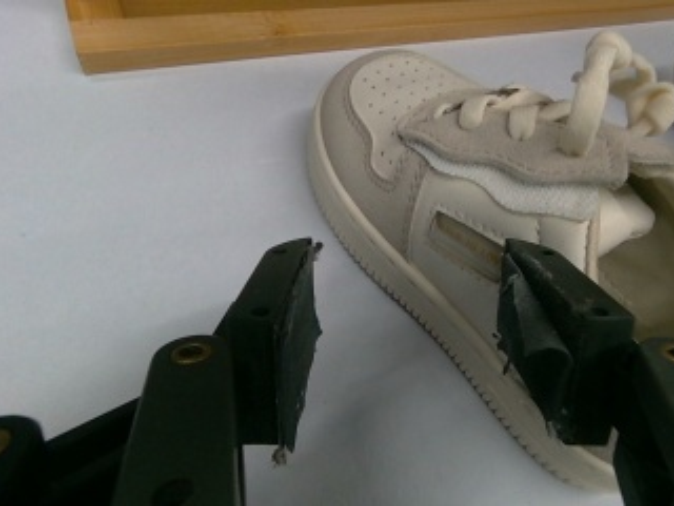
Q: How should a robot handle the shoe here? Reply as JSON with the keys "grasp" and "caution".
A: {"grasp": "pinch the side wall with one jaw inside the opening and one outside", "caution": "avoid snagging the laces"}
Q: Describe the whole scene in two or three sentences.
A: A beige and off-white lace-up sneaker rests on a plain white surface, with its toe toward the upper left. Two black gripper fingers with worn pads reach in from the bottom, spread apart, and the right one overlaps the shoe. The edge of a light wooden object runs along the top of the view.
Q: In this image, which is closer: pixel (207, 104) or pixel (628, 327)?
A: pixel (628, 327)
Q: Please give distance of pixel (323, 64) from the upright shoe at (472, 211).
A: 131 millimeters
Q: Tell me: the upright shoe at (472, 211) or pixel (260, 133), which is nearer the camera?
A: the upright shoe at (472, 211)
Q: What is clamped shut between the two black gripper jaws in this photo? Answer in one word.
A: Nothing
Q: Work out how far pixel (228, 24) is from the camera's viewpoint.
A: 203 millimeters
